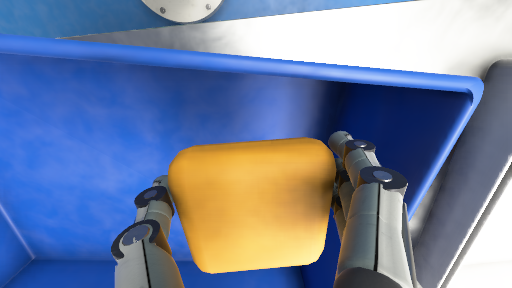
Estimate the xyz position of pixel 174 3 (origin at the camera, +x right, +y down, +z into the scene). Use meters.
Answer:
(-0.380, -0.655, 0.837)

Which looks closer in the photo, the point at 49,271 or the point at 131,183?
the point at 131,183

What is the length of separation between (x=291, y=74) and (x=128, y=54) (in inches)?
3.02

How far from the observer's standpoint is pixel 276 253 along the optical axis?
120mm

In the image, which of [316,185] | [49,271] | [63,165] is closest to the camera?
[316,185]

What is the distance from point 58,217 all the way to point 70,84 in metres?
0.227

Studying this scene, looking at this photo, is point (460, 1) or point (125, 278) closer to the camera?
point (125, 278)

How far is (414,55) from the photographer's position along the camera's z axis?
218mm

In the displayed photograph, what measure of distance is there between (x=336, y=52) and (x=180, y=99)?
0.195 meters

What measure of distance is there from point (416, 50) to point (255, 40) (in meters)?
0.193

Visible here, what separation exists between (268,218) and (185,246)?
29.6 centimetres

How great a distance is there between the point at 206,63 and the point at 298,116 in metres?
0.169

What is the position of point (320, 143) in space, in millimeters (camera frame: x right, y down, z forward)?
(37, 0, 104)

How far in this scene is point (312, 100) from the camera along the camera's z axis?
0.227m

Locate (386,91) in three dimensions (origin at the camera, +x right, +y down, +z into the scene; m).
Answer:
(0.114, -0.046, 0.157)

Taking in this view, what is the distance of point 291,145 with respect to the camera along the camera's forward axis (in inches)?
4.00

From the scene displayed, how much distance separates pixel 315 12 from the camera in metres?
0.195

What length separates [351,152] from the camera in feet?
0.287

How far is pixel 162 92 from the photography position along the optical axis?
215 mm

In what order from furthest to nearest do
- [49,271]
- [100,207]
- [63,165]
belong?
[49,271]
[100,207]
[63,165]

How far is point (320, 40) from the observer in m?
0.207

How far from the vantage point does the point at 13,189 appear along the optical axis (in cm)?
26.2

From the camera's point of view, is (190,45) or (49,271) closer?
(190,45)
